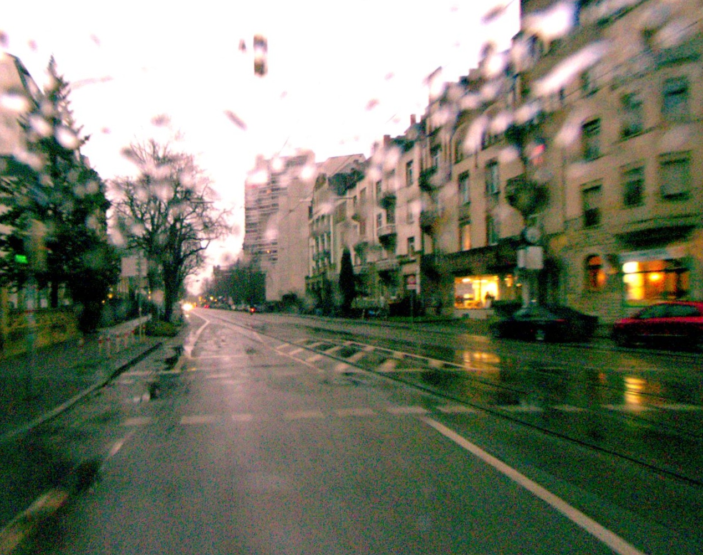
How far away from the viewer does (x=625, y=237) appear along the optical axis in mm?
27821

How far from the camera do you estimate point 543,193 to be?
3298cm

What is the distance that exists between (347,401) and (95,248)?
1683cm

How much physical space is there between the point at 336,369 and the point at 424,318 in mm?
26473

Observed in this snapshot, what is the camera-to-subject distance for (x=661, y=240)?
86.6ft

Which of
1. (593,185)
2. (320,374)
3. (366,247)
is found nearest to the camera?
(320,374)

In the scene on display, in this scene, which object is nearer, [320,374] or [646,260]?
[320,374]

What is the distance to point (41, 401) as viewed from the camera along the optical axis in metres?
7.72

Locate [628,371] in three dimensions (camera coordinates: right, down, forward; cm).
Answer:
(580, 216, 1308)

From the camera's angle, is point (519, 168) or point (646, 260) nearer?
point (646, 260)

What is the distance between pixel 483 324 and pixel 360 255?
29979mm

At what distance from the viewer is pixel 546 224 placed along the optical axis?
3326 cm

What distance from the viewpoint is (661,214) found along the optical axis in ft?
83.7

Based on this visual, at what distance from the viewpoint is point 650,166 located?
84.9 feet

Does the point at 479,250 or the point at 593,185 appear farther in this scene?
the point at 479,250

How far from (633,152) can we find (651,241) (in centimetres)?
400

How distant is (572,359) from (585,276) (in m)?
16.8

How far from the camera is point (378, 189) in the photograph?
57.8m

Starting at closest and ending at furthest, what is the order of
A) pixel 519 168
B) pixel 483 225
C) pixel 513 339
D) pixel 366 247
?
pixel 513 339, pixel 519 168, pixel 483 225, pixel 366 247

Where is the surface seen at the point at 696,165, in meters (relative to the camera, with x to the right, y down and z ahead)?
(13.24, -4.39, 25.15)

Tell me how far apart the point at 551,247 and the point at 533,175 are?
173 inches

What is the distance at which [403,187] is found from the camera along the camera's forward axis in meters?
51.4

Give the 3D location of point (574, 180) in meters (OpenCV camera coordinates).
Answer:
(11.21, -5.11, 31.59)
